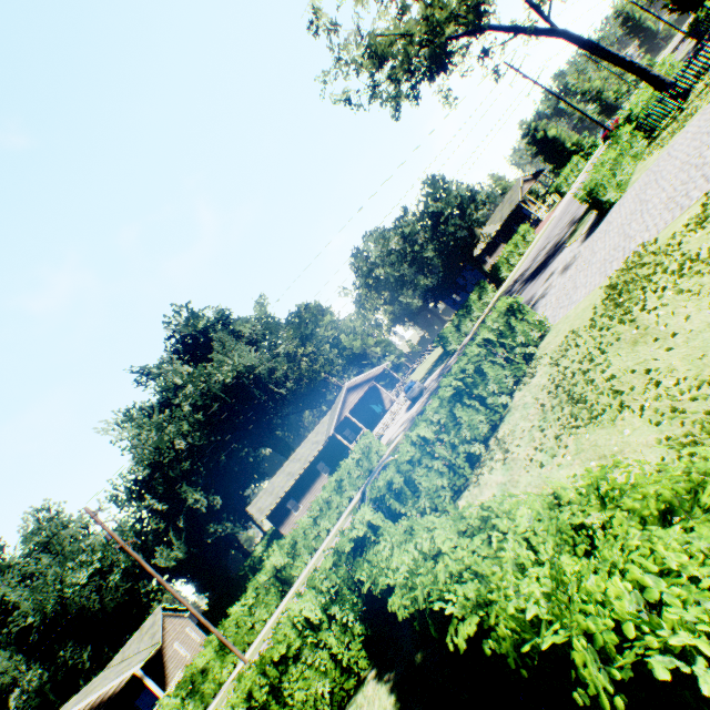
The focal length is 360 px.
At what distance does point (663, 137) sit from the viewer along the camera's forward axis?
62.0 ft

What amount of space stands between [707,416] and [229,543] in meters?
54.9

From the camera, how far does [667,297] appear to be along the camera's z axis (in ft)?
20.9

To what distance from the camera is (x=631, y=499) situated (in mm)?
2348

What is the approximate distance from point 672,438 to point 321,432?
4120 centimetres

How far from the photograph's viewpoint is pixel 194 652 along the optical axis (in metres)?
30.3

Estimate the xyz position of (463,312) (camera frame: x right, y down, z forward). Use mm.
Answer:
(10635, -4200, 34906)

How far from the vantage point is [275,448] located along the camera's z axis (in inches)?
2426

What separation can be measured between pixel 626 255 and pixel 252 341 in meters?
62.8

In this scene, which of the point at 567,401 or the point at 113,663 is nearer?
the point at 567,401

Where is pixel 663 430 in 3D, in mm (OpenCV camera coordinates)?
(4290, 1055, 4930)

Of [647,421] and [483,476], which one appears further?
[483,476]

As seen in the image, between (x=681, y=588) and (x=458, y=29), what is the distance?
4047 cm

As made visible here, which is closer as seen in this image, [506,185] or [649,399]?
[649,399]

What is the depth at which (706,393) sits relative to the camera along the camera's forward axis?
15.3ft

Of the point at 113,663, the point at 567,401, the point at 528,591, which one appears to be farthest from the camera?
the point at 113,663

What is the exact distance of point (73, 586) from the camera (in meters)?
46.9

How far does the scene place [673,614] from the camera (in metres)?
1.43

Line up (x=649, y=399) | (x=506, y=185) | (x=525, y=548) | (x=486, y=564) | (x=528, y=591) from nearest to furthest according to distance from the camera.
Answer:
1. (x=528, y=591)
2. (x=486, y=564)
3. (x=525, y=548)
4. (x=649, y=399)
5. (x=506, y=185)

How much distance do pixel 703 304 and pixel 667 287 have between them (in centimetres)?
109

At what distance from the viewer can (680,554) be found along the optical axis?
1.60 m

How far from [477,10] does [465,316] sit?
22.4 meters

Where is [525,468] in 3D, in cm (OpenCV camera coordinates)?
(375, 250, 782)
